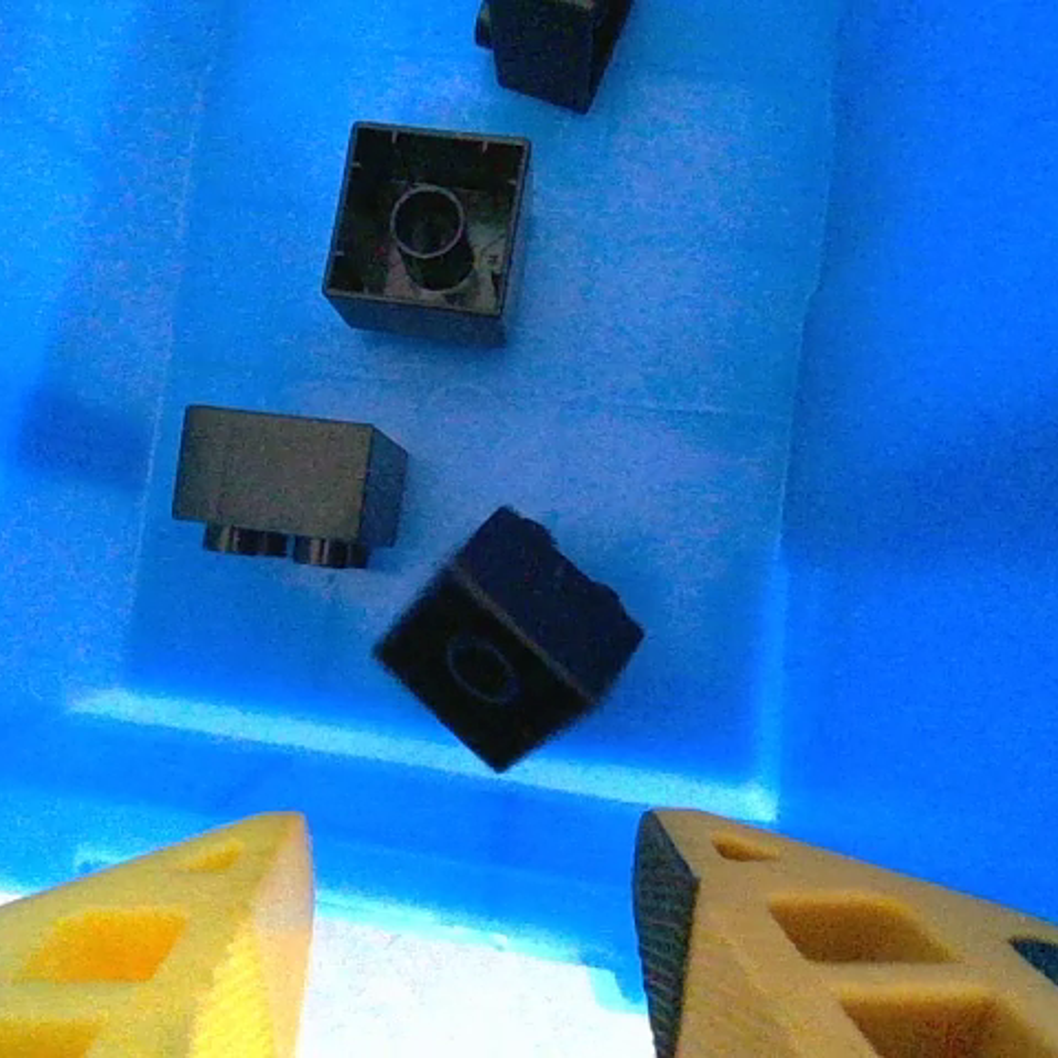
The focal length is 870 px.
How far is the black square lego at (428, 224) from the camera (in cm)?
15.5
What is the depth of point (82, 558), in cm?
16.6
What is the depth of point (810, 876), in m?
0.073
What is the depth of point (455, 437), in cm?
16.9
